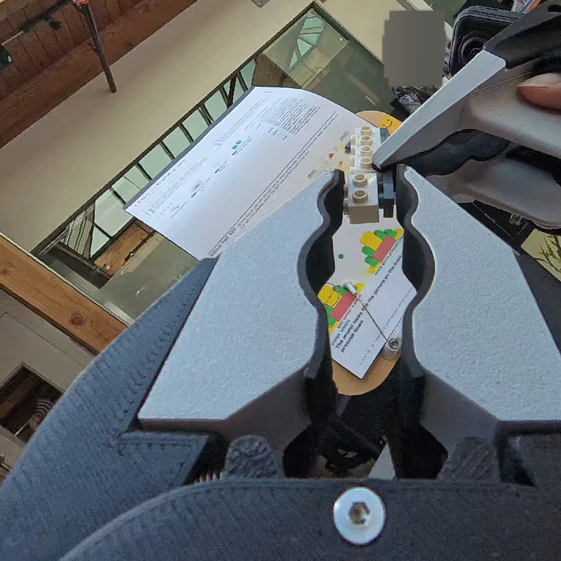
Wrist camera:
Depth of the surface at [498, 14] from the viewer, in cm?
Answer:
21 cm
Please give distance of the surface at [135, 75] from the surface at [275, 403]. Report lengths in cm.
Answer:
475 cm
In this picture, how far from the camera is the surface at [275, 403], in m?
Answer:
0.07 m
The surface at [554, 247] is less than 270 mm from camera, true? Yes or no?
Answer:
no
